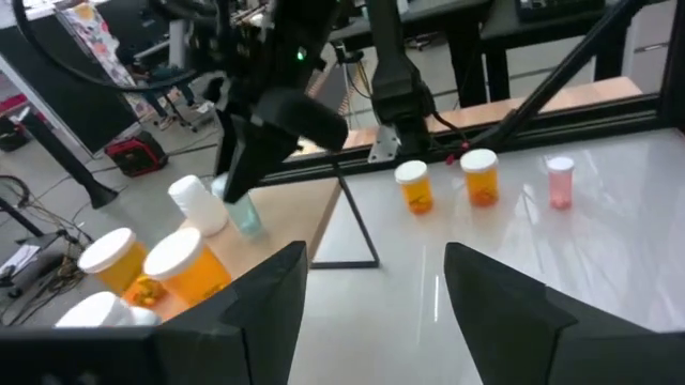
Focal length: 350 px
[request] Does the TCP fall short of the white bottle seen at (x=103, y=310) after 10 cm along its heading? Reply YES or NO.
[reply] NO
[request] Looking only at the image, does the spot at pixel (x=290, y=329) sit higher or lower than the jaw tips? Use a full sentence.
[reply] In the image, the spot at pixel (x=290, y=329) appears lower than the jaw tips.
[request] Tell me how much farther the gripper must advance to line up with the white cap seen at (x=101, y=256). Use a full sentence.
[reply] Along where the gripper points, the separation between its tips and the white cap seen at (x=101, y=256) is 15.6 cm.
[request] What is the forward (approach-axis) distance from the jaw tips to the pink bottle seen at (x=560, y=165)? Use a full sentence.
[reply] Along where the gripper points, the separation between its tips and the pink bottle seen at (x=560, y=165) is 29.8 cm.
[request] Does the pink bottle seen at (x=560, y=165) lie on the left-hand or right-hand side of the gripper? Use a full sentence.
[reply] Aligning the TCP with the pink bottle seen at (x=560, y=165) requires a shift to the right.
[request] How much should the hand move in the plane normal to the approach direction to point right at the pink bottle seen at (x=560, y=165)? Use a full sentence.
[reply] The alignment correction needed for the pink bottle seen at (x=560, y=165) in the gripper's own frame is 24.1 cm right and 4.9 cm down.
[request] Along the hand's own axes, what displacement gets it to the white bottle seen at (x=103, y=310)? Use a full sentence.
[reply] In the end effector's own frame, reaching the white bottle seen at (x=103, y=310) takes a move of 14.7 cm left, 7.2 cm down and 6.3 cm forward.
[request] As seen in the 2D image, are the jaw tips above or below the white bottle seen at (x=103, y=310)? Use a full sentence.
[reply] In the 2D image, the jaw tips are above the white bottle seen at (x=103, y=310).
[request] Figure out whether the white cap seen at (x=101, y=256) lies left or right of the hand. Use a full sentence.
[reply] The side of the gripper that the white cap seen at (x=101, y=256) is on is the left.
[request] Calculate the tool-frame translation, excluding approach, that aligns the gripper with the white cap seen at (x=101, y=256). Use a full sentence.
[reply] In the gripper frame, pointing the fingers straight at the white cap seen at (x=101, y=256) calls for a shift of 21.6 cm left and 9.0 cm down.
